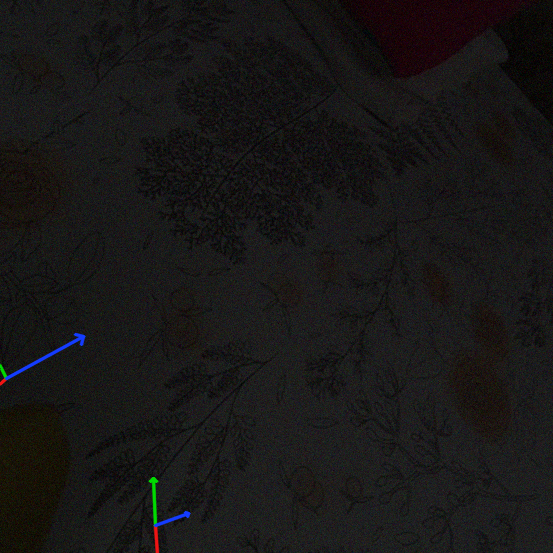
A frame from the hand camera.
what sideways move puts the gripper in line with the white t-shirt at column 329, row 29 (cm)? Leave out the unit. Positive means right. -1.3
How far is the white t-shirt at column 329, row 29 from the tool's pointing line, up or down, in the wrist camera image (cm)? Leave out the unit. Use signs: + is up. +1.9
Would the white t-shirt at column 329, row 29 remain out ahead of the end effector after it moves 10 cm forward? yes
